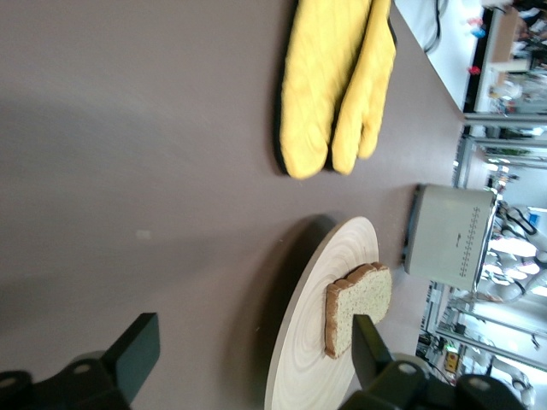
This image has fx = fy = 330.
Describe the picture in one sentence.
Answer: A robot gripper is over a grey-brown table holding a yellow oven mitt, a slice of bread on a round wooden board, and a pale box-shaped appliance that looks like a toaster, with a lab-like room in the background.
Say which is more distant from the camera: the plate at (312, 342) or the point at (255, 92).
Answer: plate at (312, 342)
Give the depth of the point at (67, 260) relative to the camera. In millimeters, please.
Answer: 179
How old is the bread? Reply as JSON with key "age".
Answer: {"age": "can't tell from the photo"}
Estimate the distance between the camera and the point at (360, 252). In millimeters, please.
Answer: 494
Checking: how far is the point at (119, 332) from my camera right now? In millimeters, please.
Answer: 213
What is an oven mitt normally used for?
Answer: It protects the hand when holding hot things.
